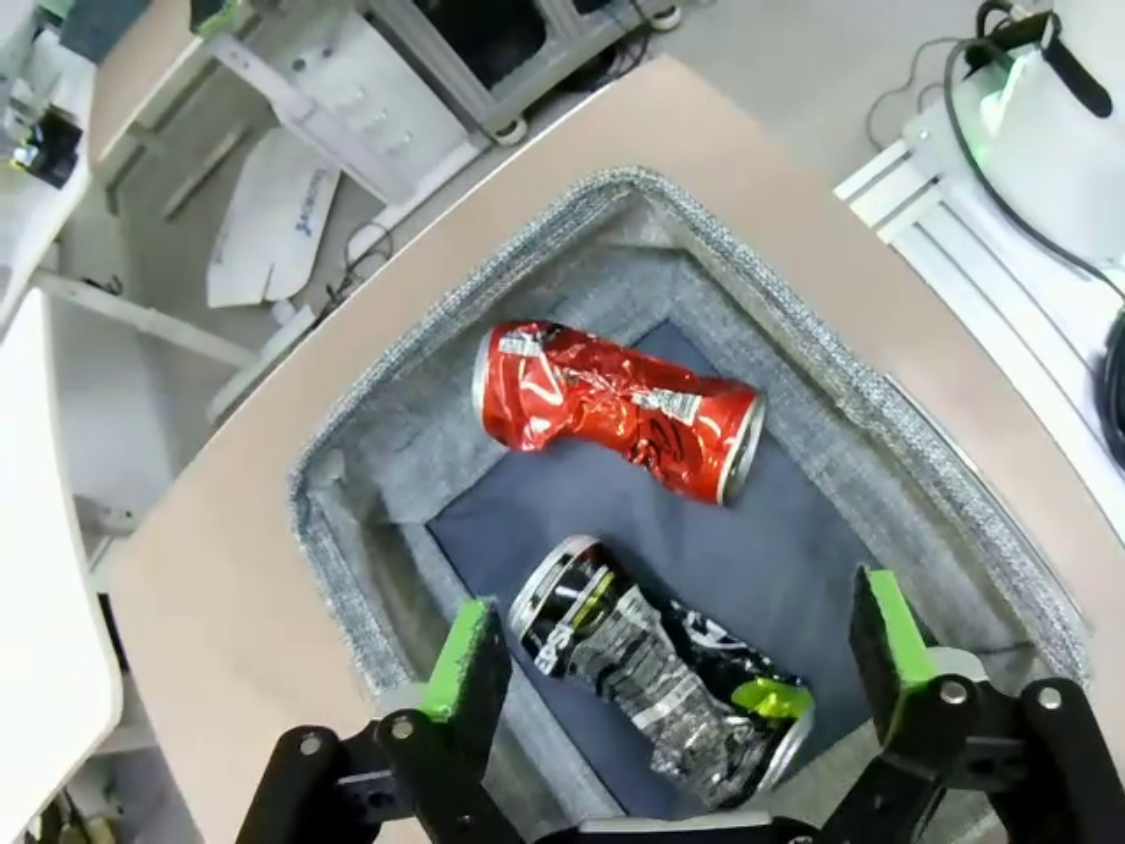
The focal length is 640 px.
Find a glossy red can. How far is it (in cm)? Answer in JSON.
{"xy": [619, 407], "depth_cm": 26.0}
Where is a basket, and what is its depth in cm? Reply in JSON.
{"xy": [1039, 605], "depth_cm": 15.9}
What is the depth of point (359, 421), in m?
0.281
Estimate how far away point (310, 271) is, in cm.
158.1
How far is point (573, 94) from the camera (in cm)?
138.6
